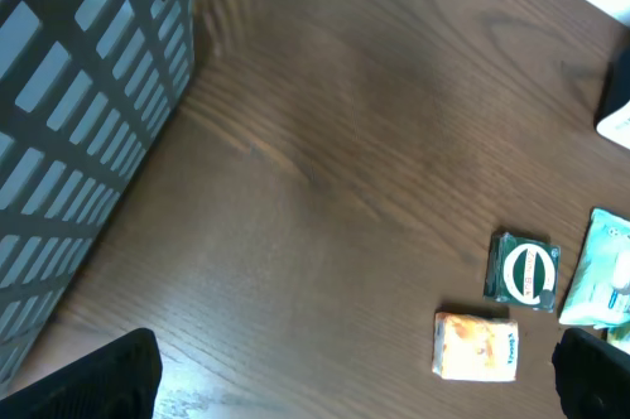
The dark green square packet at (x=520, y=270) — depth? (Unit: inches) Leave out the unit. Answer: 15.0
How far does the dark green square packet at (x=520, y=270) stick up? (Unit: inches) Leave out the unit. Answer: 1.0
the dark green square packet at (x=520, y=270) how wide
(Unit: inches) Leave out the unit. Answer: 2.5
